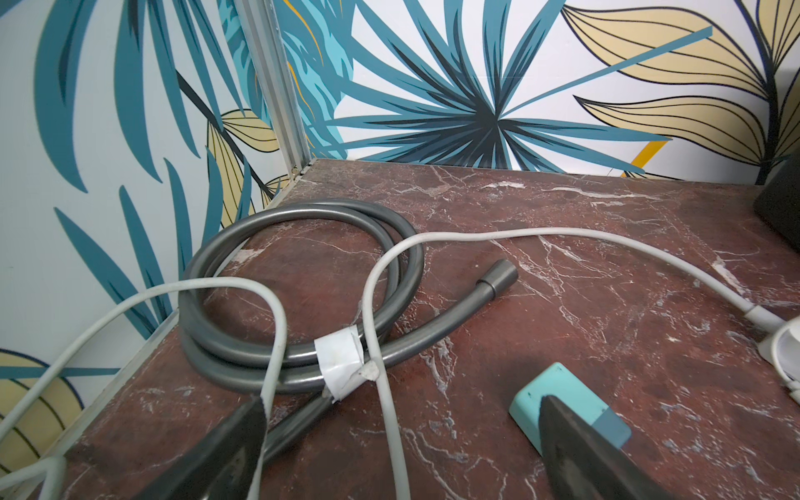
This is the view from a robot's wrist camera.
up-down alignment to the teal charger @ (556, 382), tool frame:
2.1in down
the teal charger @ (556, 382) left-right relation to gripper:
right
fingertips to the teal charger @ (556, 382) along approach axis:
2.0in
